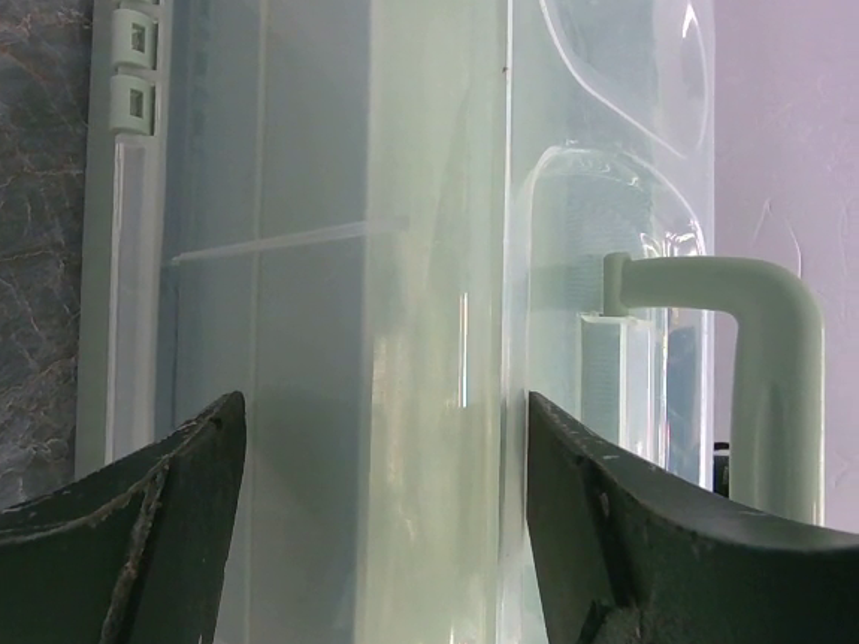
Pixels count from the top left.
With respect to the gripper tips, the lateral displacement of the handle seen at (x=777, y=462) is 10 centimetres right.
